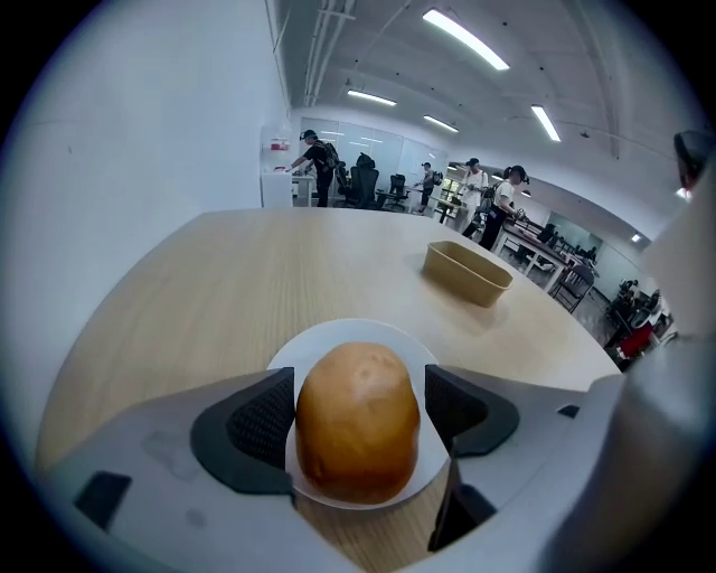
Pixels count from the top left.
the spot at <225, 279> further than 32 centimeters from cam No.
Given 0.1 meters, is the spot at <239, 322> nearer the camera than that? No.
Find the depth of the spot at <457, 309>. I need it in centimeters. 22.2 centimeters.
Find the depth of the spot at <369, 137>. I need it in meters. 3.550 meters.
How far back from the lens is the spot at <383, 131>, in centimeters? 351.9 centimeters.
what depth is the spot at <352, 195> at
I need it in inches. 94.0 inches.
